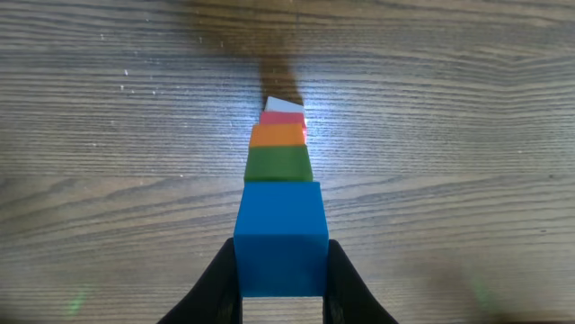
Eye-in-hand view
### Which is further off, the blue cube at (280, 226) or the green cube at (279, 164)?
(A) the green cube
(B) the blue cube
(A)

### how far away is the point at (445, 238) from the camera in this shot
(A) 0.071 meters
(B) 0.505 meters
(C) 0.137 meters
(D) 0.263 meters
(D)

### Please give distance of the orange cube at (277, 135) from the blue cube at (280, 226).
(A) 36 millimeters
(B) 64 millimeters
(B)

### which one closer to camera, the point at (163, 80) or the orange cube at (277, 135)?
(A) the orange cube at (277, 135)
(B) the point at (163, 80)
(A)

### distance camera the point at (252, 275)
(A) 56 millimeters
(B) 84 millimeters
(B)

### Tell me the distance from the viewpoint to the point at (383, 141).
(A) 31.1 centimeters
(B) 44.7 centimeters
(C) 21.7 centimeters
(C)

